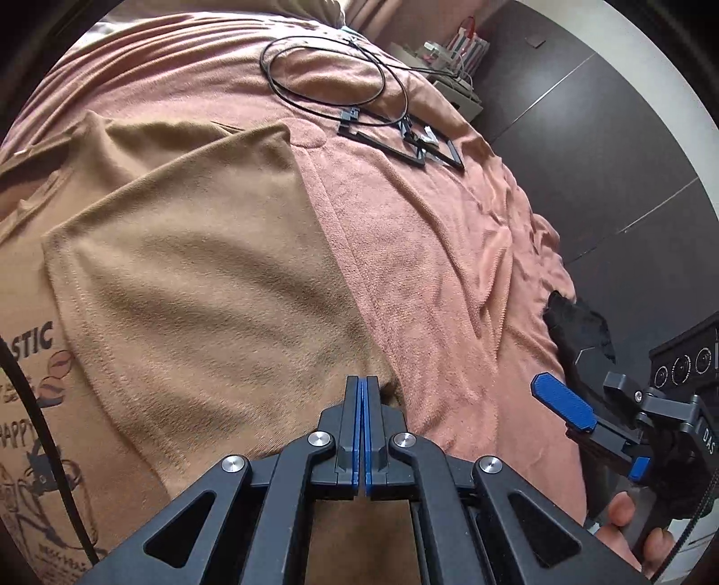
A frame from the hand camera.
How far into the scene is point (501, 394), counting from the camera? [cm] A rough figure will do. About 20 cm.
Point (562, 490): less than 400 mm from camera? Yes.
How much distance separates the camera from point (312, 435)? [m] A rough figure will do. About 0.08 m.
